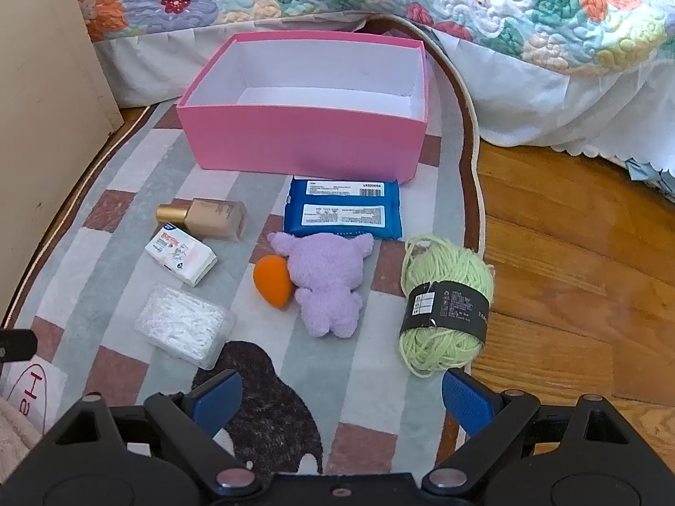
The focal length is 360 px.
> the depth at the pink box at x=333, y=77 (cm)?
47 cm
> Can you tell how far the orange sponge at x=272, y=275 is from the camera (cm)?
32 cm
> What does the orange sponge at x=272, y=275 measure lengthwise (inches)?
2 in
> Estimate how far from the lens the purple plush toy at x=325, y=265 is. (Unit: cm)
31 cm
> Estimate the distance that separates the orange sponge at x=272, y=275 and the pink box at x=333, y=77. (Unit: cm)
34 cm
